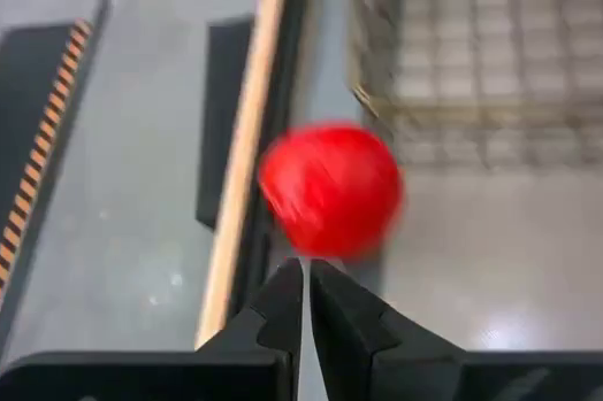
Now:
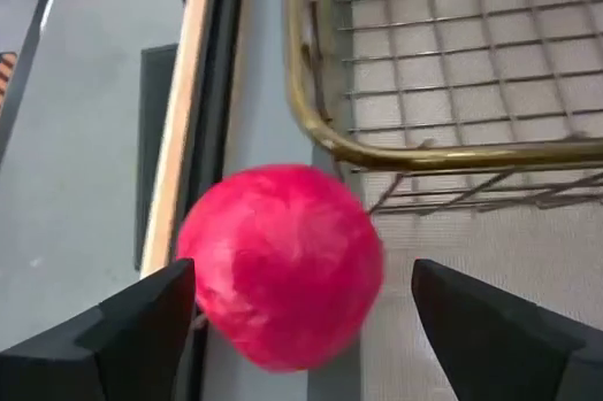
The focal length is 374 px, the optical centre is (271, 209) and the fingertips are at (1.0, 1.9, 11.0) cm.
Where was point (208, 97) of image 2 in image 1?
[279, 75]
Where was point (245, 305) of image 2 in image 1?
[308, 213]
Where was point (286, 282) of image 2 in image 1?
[335, 199]
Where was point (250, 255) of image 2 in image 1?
[314, 185]
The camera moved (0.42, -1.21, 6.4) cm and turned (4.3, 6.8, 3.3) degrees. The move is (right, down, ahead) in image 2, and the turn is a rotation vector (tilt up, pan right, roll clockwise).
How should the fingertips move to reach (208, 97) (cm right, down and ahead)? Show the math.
Match in image 1: (279, 75)
Lens distortion: small
With the camera's turn undone = (279, 75) rotated by (-4.3, -6.8, -3.3) degrees = (228, 106)
Disparity in x = 228 - 208 = 20 px
Pixels from centre = 228 - 271 = -43 px
Depth = (focal length * move right - pixels from centre * move ahead) / disparity = (374 * 0.42 - (-43) * 6.4) / 20 = (157.08 - (-275.2)) / 20 = 432.28 / 20 = 21.6 cm
Right of the camera = (x - centre x) * depth / focal length = (208 - 271) * 21.6 / 374 = -3.6 cm
Down from the camera = (y - centre y) * depth / focal length = (97 - 209) * 21.6 / 374 = -6.5 cm
From the fingertips = (right, down, depth) - fingertips = (-3.6, -6.5, 21.6) - (1.0, 1.9, 11.0) = (-4.6, -8.4, 10.6) cm
Is that point where the fingertips would close? no
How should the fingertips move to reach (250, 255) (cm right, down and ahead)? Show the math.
Match in image 1: (314, 185)
Lens distortion: small
With the camera's turn undone = (314, 185) rotated by (-4.3, -6.8, -3.3) degrees = (269, 212)
Disparity in y = 212 - 255 = -43 px
Pixels from centre = 212 - 209 = 3 px
Depth = (focal length * move down - pixels from centre * move ahead) / disparity = (374 * (-1.21) - 3 * 6.4) / (-43) = (-452.54 - 19.2) / (-43) = -471.74 / (-43) = 11.0 cm
Right of the camera = (x - centre x) * depth / focal length = (250 - 271) * 11.0 / 374 = -0.6 cm
Down from the camera = (y - centre y) * depth / focal length = (255 - 209) * 11.0 / 374 = 1.4 cm
From the fingertips = (right, down, depth) - fingertips = (-0.6, 1.4, 11.0) - (1.0, 1.9, 11.0) = (-1.6, -0.5, 0.0) cm
Is that point where the fingertips would close? yes
